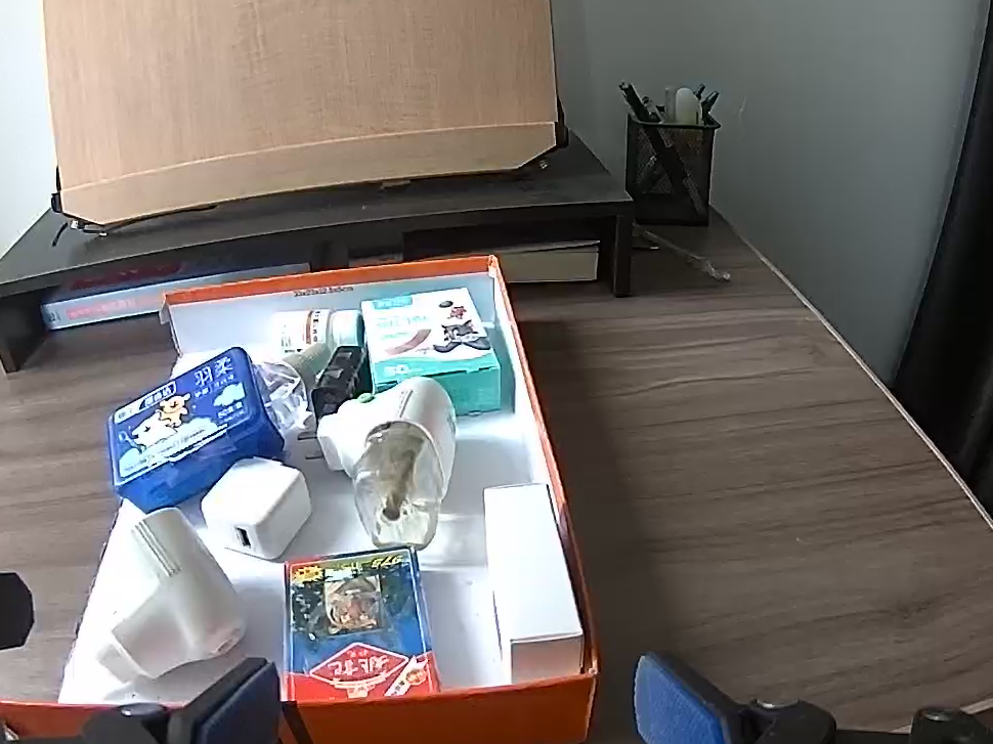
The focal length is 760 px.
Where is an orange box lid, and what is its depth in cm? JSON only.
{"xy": [452, 730], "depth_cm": 26.0}
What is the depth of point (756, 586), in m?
0.33
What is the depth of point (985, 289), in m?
0.68
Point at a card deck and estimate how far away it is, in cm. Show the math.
Location: (359, 622)
Endpoints: (285, 636), (426, 619)
Apparent size = √((426 − 285)² + (636 − 619)²) = 142 px
Real size ≈ 5.8 cm
Depth = focal length × real size ÷ apparent size = 760 × 5.8 ÷ 142 = 31.0 cm
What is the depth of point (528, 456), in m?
0.40
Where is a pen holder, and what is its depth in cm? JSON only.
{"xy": [672, 162], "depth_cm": 60.8}
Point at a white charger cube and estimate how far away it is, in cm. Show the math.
Location: (255, 514)
Endpoints: (228, 548), (285, 465)
Apparent size = √((285 − 228)² + (548 − 465)²) = 101 px
Real size ≈ 4.9 cm
Depth = focal length × real size ÷ apparent size = 760 × 4.9 ÷ 101 = 36.9 cm
